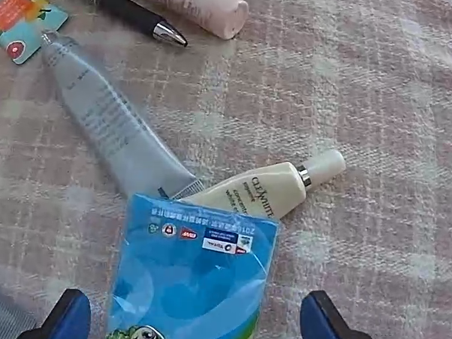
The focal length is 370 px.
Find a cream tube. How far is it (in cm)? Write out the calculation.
Location: (271, 191)
Edges: (260, 168), (273, 218)
Apparent size = sqrt((273 - 260)**2 + (218 - 168)**2) = 52 px
Actual size ~ 1.9 cm
Depth = focal length * actual size / apparent size = 370 * 1.9 / 52 = 13.5 cm
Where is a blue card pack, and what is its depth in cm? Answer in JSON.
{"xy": [194, 267], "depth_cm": 13.0}
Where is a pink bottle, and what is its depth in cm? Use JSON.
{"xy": [214, 9], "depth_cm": 14.3}
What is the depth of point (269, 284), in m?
0.133
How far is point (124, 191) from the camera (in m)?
0.144
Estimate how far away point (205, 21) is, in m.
0.148
